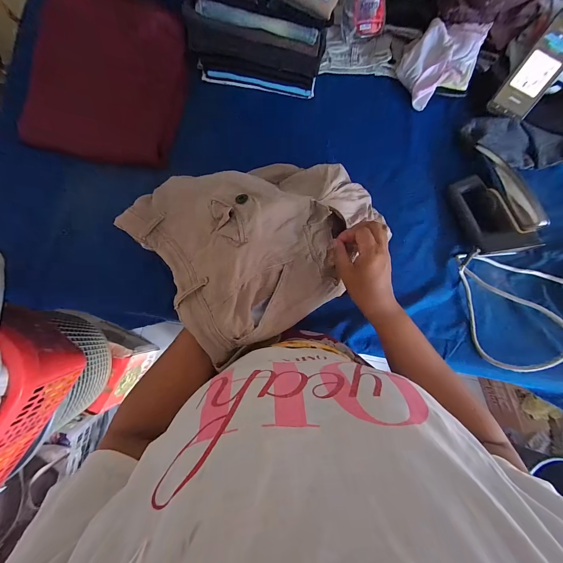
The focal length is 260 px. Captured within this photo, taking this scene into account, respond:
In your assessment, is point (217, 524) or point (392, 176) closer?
point (217, 524)

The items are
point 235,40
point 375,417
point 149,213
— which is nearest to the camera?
point 375,417

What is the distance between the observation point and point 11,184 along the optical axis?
462mm

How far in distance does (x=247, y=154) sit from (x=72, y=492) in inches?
24.32

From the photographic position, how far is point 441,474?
15.9 centimetres

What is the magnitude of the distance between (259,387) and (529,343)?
577mm

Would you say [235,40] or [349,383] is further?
[235,40]

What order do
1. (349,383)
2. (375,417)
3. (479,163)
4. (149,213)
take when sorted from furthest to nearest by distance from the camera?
(479,163) > (149,213) > (349,383) > (375,417)

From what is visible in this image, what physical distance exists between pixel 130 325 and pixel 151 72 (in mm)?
503

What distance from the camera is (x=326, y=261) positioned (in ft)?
1.368

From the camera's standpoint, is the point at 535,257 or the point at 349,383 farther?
the point at 535,257

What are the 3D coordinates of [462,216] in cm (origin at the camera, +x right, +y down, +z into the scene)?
(36.7, -13.2, 53.1)

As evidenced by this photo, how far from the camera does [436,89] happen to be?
551mm

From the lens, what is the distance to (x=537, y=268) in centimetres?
55.9

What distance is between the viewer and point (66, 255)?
49.0 centimetres

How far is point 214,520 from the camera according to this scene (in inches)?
5.34

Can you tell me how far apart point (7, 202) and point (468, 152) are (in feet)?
2.867

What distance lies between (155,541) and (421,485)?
0.147 m

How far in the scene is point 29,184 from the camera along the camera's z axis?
466mm

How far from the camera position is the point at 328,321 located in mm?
453

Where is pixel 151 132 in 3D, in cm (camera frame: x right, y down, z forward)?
(-26.0, -29.7, 52.3)

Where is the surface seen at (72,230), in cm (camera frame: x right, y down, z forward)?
(-38.5, -9.5, 48.3)

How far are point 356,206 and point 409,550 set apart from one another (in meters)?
0.443
